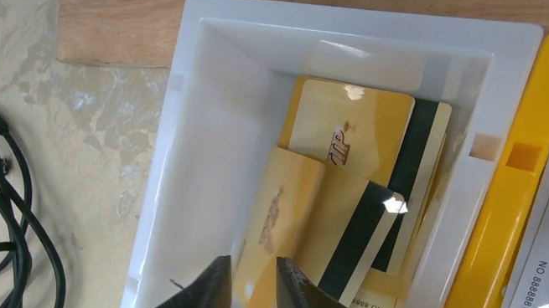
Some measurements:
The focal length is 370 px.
To get to the white bin at <172, 116> in this view, which way must the blurred gold card slide, left or right?
=> left
Relative to the blurred gold card, is the white bin at <172, 116> up or down in the image?
=> up
